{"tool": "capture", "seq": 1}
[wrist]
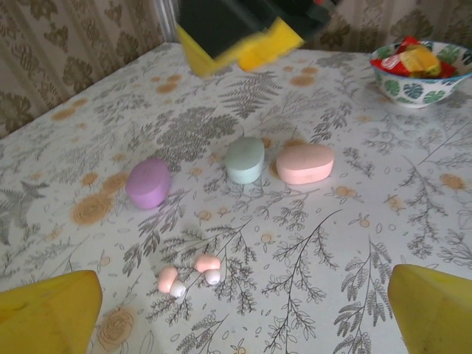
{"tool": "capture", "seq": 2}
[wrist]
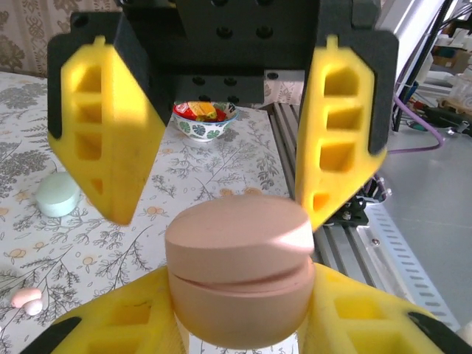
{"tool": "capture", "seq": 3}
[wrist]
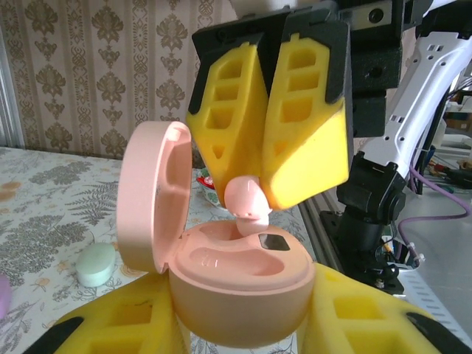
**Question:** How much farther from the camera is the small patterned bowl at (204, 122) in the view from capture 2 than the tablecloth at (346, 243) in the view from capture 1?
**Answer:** 0.248 m

